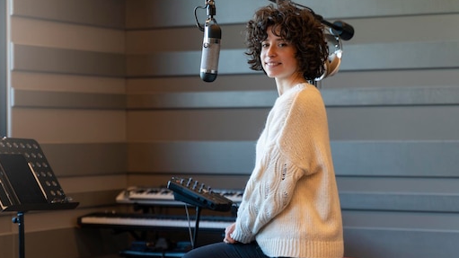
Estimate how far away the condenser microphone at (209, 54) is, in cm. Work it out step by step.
Edge pixels: (214, 18), (207, 82)
True size parallel to the image plane: about 24.1 cm
Size in the image = sqrt((214 - 207)^2 + (82 - 18)^2) = 64 px
Focal length: about 750 px
Depth = focal length * true size / size in the image = 750 * 24.1 / 64 = 282.4 cm
